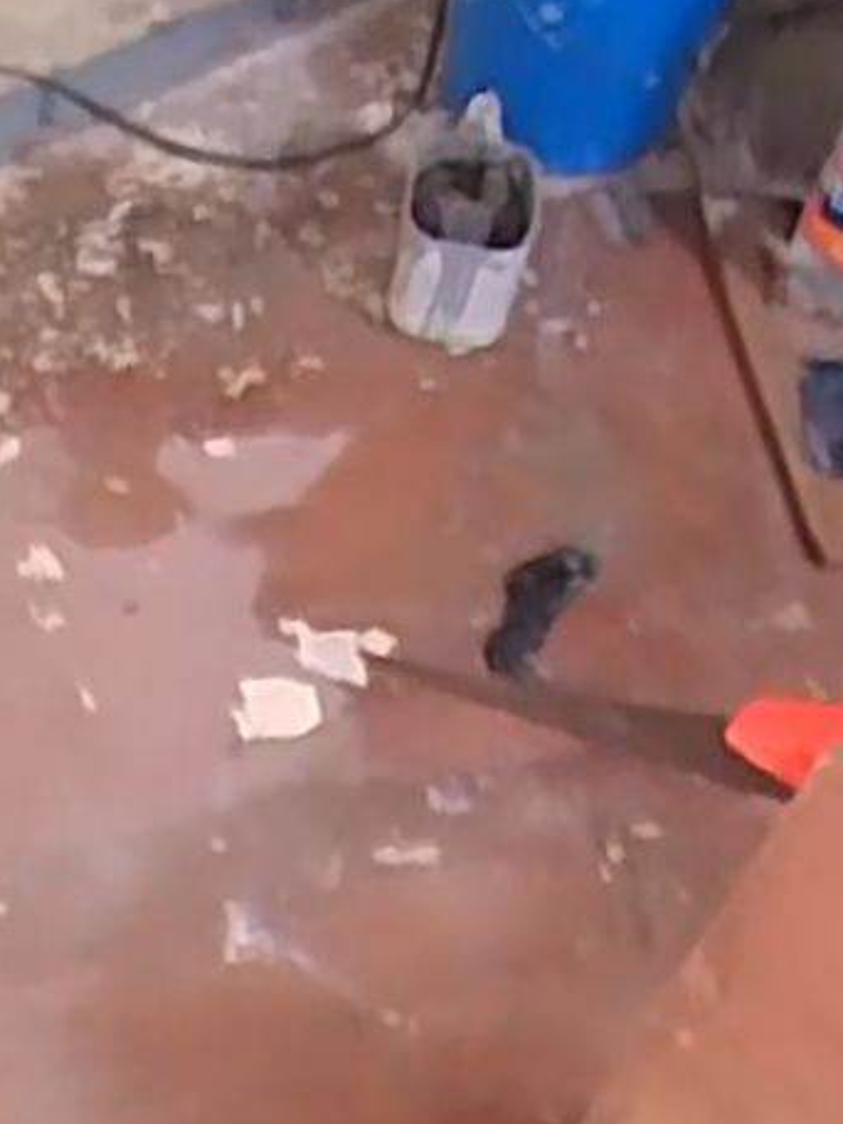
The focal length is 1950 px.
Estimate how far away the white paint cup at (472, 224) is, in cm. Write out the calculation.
Edge pixels: (494, 94), (446, 353)
Real size ≈ 21.5 cm
Size in the image = √((494 − 446)² + (353 − 94)²) = 263 px
Depth = focal length × real size ÷ size in the image = 1950 × 21.5 ÷ 263 = 159.4 cm
